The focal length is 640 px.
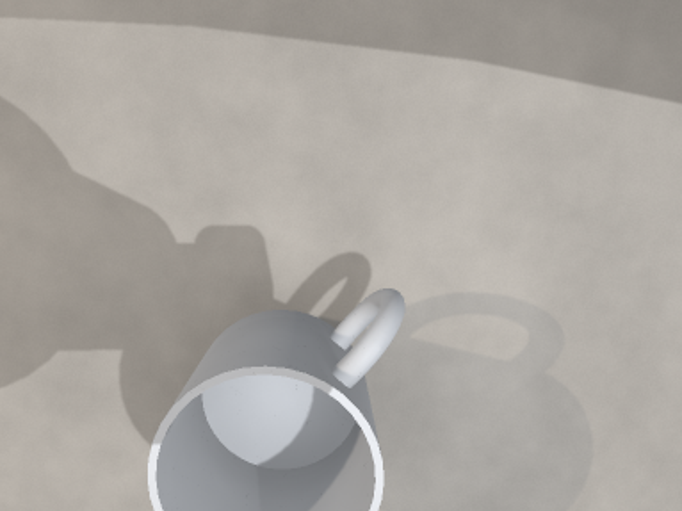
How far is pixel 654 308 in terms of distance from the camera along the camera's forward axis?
12.40 inches

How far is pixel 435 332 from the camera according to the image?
31.3cm

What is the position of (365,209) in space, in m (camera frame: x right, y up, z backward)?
(0.011, 0.021, -0.305)

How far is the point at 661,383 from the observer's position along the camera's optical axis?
0.320m

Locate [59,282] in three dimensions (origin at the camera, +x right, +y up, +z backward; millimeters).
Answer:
(-135, -13, -305)

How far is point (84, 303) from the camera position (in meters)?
0.307

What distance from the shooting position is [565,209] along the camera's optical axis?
30.8cm

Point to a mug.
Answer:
(276, 446)

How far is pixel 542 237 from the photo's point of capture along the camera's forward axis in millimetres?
309

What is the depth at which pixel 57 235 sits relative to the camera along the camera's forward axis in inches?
11.90

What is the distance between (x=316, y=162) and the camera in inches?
11.87
